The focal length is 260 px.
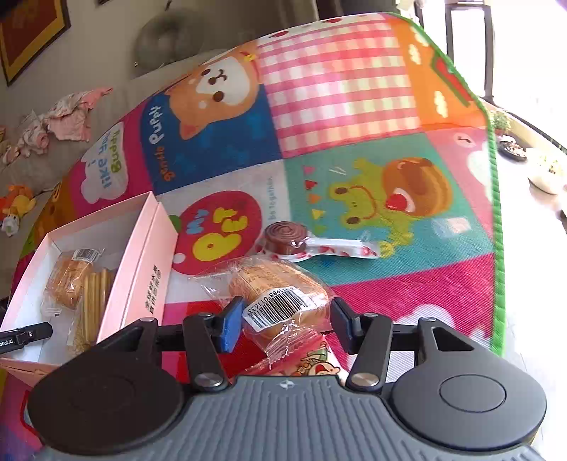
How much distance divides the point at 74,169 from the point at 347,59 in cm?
49.9

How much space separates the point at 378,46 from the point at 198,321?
1.254 feet

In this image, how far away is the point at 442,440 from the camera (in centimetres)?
3.3

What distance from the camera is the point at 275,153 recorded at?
33.4 centimetres

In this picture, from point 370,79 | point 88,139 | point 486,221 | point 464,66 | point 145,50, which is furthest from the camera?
point 464,66

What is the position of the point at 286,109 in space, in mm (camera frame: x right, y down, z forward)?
(-1, -166, 311)

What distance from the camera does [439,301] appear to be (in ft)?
0.594

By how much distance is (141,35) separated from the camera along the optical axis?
747 mm

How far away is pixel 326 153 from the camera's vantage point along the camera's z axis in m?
0.324

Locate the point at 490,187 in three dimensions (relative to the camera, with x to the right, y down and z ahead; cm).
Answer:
(23.9, -6.1, 24.0)

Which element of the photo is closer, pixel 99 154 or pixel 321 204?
pixel 321 204

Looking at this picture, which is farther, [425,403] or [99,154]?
[99,154]

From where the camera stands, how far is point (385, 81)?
29.3 cm

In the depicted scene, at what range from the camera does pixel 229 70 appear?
1.018 ft

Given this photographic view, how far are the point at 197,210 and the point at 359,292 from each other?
0.226m

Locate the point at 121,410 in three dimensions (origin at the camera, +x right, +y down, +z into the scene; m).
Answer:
(-0.036, 0.037, 0.039)

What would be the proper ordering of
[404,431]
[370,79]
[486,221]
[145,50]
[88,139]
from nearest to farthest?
[404,431]
[486,221]
[370,79]
[145,50]
[88,139]

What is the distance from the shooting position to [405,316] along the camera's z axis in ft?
0.589

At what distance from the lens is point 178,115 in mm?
322

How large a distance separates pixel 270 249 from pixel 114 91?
43.03 inches

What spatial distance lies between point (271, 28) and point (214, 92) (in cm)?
85.5

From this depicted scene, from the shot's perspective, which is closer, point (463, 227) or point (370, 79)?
point (463, 227)

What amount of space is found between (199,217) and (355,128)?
229mm
